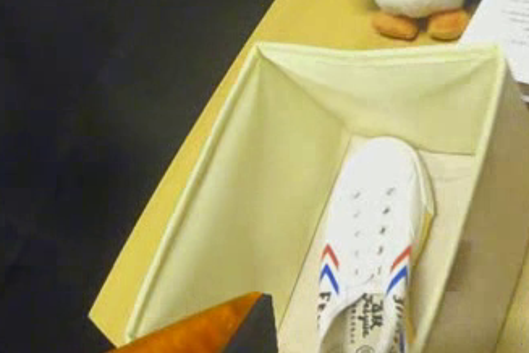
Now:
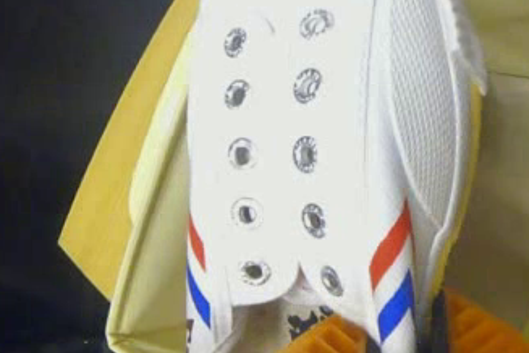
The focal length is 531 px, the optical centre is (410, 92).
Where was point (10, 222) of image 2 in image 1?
[40, 315]
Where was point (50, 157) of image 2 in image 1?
[82, 260]
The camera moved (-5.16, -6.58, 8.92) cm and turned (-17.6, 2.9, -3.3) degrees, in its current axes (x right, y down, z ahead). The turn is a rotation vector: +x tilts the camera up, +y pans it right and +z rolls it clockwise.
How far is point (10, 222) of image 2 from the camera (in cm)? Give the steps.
Same point in image 1: (40, 315)
Lens distortion: too large to triangulate
Depth ≈ 77.3 cm
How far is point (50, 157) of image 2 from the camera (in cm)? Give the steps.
Same point in image 1: (82, 260)
Lens distortion: too large to triangulate
Depth ≈ 81.4 cm
